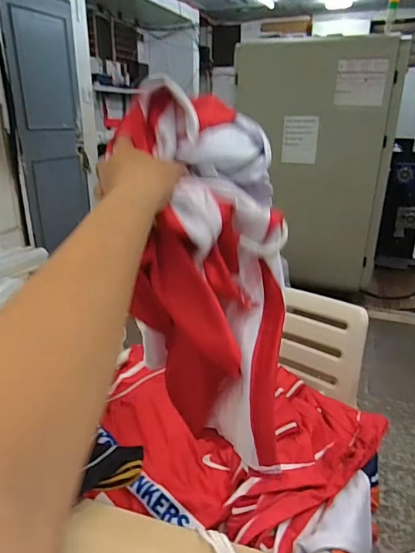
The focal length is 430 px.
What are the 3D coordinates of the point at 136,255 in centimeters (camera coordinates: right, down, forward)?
(-5.1, -1.5, 30.5)

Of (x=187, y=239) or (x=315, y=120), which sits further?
(x=315, y=120)

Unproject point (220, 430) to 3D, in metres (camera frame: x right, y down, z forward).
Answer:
(0.016, 0.199, 0.545)

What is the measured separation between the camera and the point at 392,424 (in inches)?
65.48

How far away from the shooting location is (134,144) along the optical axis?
0.420 metres

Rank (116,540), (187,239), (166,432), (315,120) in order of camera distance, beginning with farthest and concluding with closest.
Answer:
1. (315,120)
2. (166,432)
3. (116,540)
4. (187,239)

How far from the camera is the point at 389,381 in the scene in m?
1.937

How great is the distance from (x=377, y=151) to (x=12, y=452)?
2.840 m

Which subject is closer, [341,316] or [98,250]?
[98,250]

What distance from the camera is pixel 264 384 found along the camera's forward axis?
0.464 m

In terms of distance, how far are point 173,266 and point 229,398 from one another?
181mm

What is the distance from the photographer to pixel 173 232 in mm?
411

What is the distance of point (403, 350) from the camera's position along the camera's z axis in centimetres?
214.5

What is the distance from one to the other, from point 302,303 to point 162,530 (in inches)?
18.63

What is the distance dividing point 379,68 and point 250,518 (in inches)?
102.13

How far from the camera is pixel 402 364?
2028 millimetres

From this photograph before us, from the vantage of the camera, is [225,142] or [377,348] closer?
[225,142]

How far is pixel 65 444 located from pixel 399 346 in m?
2.249

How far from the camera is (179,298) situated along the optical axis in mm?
434

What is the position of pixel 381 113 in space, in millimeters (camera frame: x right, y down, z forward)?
(1014, -949, 2566)

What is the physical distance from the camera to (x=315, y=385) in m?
0.779

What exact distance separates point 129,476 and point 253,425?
0.175 metres

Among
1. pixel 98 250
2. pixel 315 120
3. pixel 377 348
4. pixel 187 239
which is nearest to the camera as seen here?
pixel 98 250
